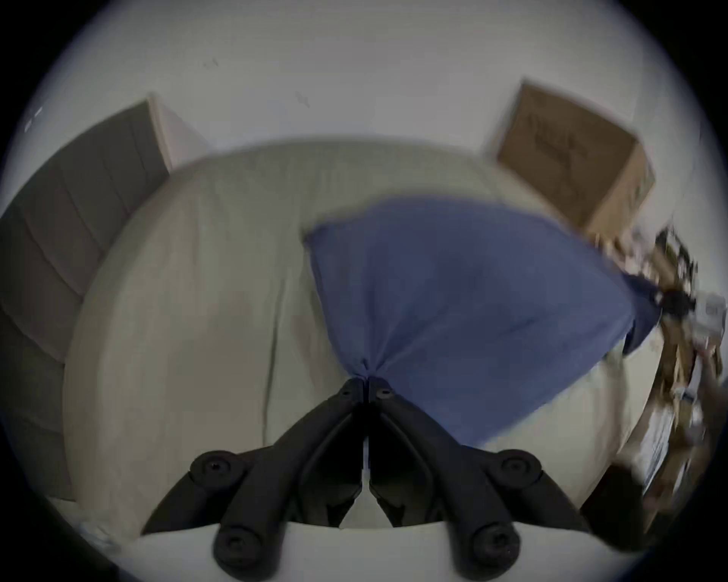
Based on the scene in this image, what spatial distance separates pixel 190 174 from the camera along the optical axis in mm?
408

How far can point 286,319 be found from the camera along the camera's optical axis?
207 mm

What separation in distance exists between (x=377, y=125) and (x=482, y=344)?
75.7 centimetres

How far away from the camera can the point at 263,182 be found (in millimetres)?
353

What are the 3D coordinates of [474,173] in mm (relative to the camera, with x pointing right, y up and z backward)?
(273, 293, -435)

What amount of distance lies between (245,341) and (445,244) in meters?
0.269

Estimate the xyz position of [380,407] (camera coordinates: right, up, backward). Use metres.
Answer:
(0.007, -0.048, -0.081)

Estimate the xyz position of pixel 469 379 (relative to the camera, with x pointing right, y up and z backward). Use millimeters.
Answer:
(102, -84, -182)

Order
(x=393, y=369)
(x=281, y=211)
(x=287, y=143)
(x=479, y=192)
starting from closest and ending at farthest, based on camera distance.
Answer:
(x=393, y=369) → (x=281, y=211) → (x=479, y=192) → (x=287, y=143)

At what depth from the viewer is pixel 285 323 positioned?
8.05 inches

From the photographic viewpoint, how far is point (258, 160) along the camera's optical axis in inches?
16.34

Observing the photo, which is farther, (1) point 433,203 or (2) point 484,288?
(1) point 433,203

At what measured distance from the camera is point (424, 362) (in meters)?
0.191

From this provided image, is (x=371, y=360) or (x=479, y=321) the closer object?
(x=371, y=360)

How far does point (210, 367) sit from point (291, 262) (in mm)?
150

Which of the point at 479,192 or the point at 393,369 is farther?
the point at 479,192

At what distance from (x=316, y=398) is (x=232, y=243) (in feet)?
0.771

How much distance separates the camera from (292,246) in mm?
262

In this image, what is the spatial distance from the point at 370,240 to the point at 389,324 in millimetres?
113

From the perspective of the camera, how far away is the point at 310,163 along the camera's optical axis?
1.305ft

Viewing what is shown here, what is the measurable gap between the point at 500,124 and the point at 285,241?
1.171 m

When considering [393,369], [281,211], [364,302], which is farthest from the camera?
[281,211]

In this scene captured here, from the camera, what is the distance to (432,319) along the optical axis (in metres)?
0.217
